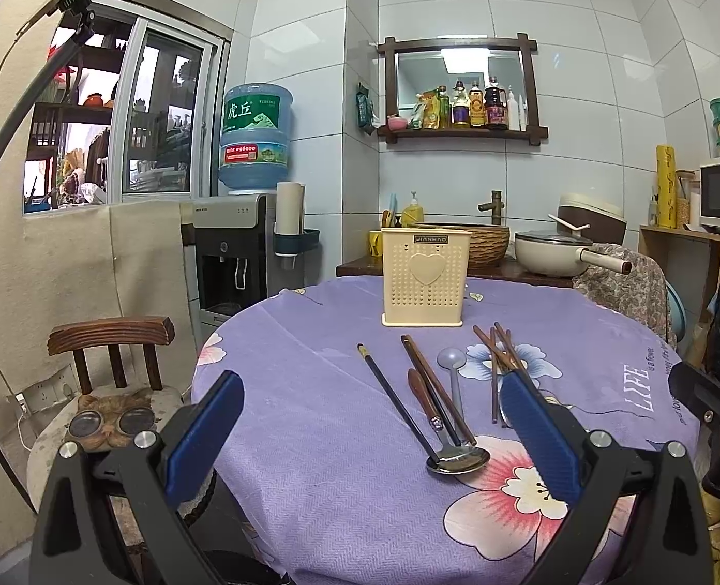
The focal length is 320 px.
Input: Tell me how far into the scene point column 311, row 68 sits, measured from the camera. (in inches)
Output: Around 40.3 inches.
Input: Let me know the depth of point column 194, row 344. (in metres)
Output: Around 1.109 metres.
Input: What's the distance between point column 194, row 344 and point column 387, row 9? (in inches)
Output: Around 73.7 inches.
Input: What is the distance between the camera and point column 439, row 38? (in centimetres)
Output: Around 112.1 centimetres.
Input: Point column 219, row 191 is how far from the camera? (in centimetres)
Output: Around 114.9 centimetres.
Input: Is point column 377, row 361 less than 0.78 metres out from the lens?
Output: Yes.
